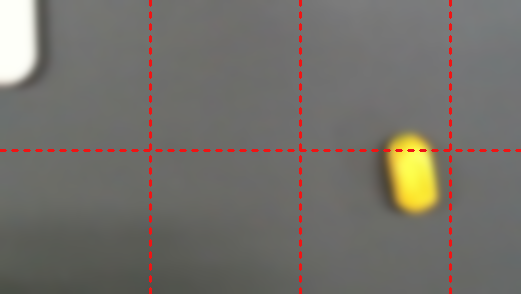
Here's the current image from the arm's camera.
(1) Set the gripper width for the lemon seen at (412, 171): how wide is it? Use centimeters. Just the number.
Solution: 4.8
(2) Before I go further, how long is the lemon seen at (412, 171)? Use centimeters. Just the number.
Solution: 8.1
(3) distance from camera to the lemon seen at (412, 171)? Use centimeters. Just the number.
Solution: 57.7
